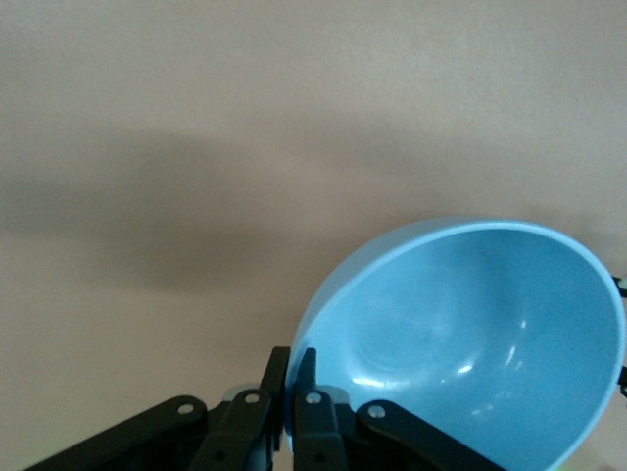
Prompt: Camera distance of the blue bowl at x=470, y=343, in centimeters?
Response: It's 18.9 centimeters away.

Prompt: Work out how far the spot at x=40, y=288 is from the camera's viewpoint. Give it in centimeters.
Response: Maybe 32.2 centimeters.

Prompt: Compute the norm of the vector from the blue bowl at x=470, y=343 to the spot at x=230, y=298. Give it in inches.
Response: Somewhere around 9.5 inches.

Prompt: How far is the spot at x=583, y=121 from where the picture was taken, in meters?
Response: Looks like 0.376 meters.

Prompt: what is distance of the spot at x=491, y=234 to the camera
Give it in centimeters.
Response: That's 15.8 centimeters.

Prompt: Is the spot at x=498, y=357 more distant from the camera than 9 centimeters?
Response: yes

